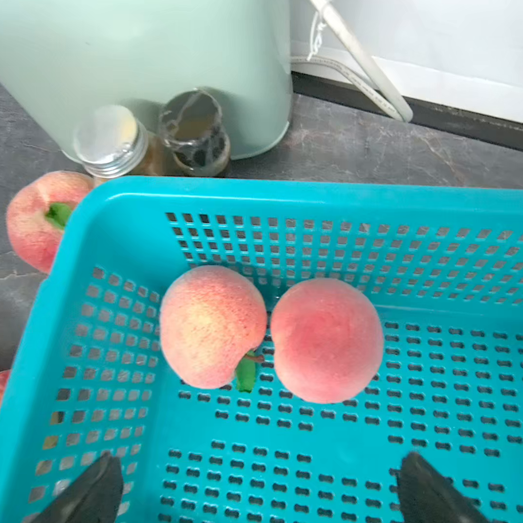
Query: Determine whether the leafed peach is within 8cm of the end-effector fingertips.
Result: No
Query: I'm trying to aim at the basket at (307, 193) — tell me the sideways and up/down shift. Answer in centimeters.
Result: Right 2.5cm; up 3.3cm
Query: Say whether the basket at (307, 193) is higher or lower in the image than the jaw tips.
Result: Higher
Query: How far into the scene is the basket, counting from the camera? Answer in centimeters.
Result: 17.9cm
